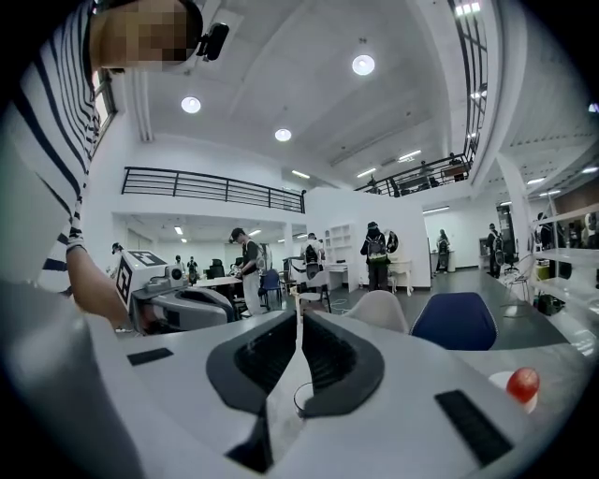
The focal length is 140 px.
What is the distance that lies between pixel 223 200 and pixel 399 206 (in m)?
4.766

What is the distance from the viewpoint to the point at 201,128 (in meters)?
3.221

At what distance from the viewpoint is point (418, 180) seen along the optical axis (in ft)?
12.338

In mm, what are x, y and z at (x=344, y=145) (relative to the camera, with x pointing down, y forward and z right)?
(-4145, 5284, 1897)

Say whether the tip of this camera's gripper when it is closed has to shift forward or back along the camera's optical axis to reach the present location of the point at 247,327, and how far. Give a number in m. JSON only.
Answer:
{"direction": "back", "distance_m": 0.031}

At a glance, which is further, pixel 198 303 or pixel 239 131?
pixel 239 131

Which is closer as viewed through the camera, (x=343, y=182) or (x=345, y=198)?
(x=345, y=198)

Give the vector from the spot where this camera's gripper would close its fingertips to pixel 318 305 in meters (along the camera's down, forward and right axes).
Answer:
(0.833, 1.721, 0.248)

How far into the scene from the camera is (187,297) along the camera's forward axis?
6.58 inches

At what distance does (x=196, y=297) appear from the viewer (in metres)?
0.176

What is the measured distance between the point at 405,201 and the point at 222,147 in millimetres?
5710

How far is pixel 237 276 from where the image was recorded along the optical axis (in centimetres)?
221.7

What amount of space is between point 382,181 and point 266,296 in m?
5.507

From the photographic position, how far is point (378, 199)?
11.109ft

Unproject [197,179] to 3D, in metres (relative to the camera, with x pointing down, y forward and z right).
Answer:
(-1.789, 3.349, -2.975)

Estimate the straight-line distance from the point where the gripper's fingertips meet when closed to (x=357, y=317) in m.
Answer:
1.010

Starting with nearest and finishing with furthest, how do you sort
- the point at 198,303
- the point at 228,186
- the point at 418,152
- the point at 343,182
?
1. the point at 198,303
2. the point at 228,186
3. the point at 418,152
4. the point at 343,182

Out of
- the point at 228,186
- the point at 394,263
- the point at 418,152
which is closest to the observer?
the point at 394,263

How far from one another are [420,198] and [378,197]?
1661mm

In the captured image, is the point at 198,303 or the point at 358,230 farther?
the point at 358,230

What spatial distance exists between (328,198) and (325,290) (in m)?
3.296

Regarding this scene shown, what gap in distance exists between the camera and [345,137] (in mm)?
4837

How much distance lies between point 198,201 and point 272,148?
130.87 inches

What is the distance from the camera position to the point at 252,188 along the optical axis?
4397 mm

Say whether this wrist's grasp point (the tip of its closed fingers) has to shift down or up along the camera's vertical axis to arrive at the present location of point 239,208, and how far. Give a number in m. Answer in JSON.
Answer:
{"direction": "up", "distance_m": 1.044}

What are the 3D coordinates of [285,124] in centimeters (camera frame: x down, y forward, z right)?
(-413.5, 416.8, -53.8)

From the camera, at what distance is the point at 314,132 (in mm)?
4644
